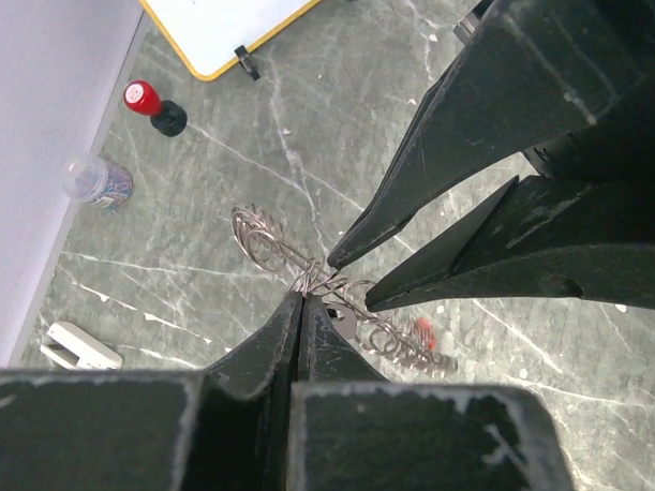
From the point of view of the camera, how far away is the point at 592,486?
0.363 m

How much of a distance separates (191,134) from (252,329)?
25.7 cm

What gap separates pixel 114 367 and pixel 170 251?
149 mm

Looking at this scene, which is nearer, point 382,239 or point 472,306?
point 382,239

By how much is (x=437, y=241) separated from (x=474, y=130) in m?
0.071

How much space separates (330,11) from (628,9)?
519 mm

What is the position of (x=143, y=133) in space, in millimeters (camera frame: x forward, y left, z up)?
(547, 242, 147)

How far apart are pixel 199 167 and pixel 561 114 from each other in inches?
19.48

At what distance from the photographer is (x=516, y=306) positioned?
40.2cm

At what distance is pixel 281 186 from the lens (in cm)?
48.5

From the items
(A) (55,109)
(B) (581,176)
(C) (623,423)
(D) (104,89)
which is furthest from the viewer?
(D) (104,89)

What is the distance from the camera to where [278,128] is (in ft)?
1.637

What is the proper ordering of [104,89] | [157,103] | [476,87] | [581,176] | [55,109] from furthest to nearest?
1. [104,89]
2. [55,109]
3. [157,103]
4. [581,176]
5. [476,87]

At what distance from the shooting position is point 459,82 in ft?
0.266

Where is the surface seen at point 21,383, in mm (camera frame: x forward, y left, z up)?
(34, 26, -12)

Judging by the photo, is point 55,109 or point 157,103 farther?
point 55,109

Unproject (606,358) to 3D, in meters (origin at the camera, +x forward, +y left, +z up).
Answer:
(0.377, -0.252, -0.102)

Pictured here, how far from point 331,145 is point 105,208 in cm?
30.8

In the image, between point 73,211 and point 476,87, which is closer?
point 476,87

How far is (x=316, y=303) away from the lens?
127 millimetres

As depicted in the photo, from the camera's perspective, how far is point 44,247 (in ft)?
1.802

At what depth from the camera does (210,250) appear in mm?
494

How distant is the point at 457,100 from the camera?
8.5 centimetres
